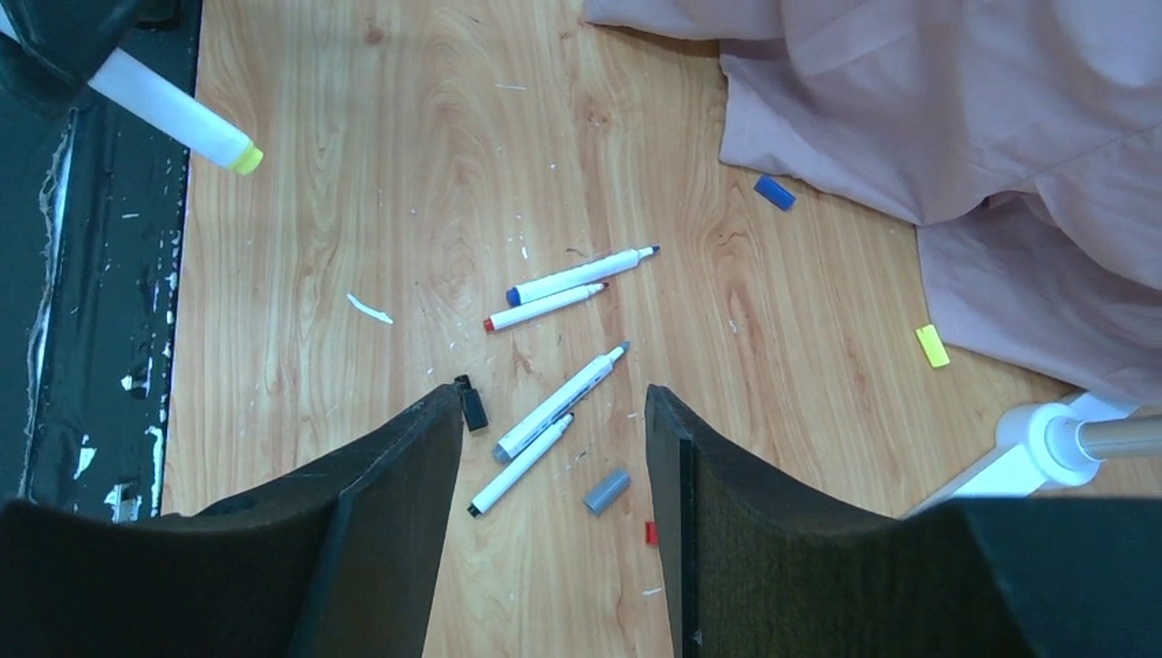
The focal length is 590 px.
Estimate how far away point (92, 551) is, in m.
0.040
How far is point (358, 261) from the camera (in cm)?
37.6
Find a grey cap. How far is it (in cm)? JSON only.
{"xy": [611, 487], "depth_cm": 35.5}
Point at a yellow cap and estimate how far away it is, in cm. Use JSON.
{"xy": [248, 161], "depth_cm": 18.2}
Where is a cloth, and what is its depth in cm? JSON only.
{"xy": [962, 113], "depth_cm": 34.5}
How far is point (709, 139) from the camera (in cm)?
45.1
